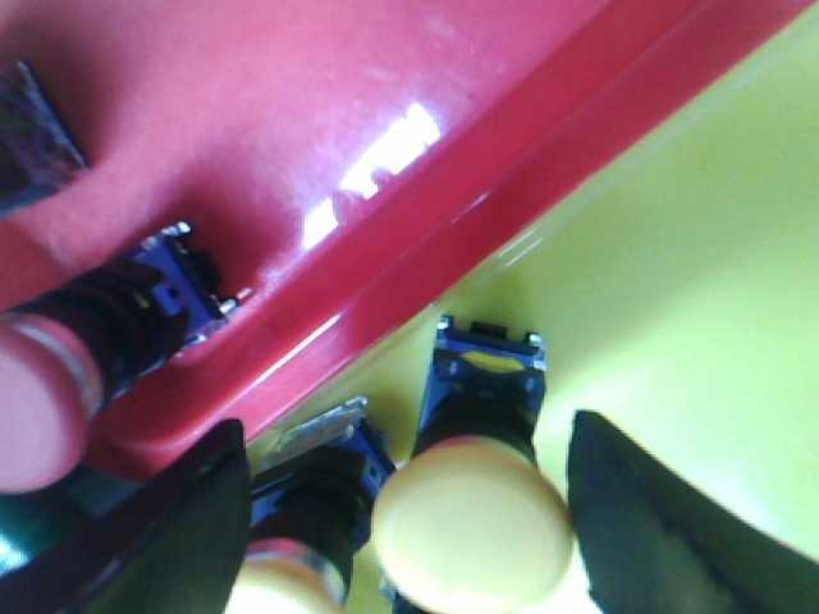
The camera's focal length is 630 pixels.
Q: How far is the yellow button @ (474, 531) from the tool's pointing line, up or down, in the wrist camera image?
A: down by 1.2 centimetres
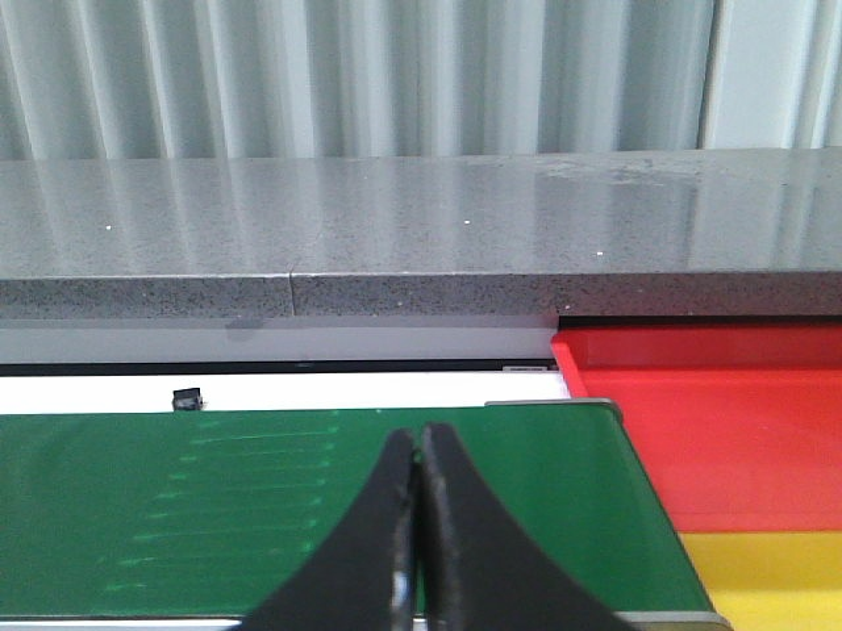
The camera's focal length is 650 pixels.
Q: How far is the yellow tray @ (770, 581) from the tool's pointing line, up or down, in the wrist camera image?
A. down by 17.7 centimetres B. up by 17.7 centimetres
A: A.
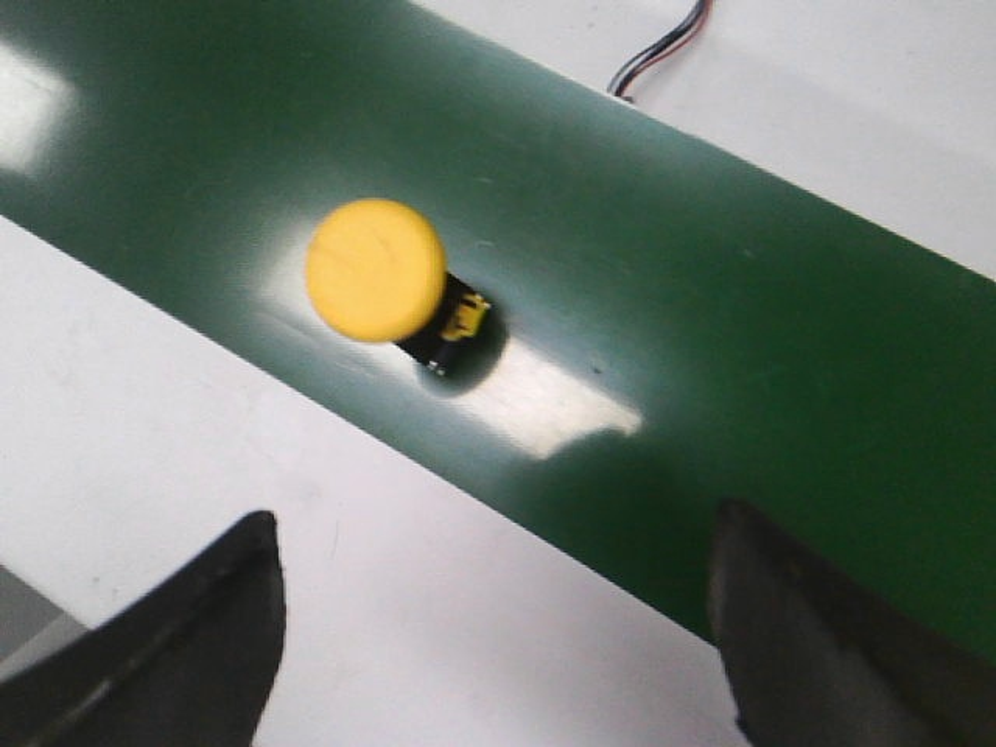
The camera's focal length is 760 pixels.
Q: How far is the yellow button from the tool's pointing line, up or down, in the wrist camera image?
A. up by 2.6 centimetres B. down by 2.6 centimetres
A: A.
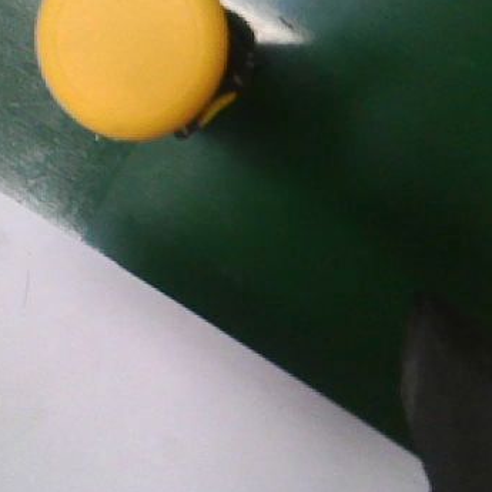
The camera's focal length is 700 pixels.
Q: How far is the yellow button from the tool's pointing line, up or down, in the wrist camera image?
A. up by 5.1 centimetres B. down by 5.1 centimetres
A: A.
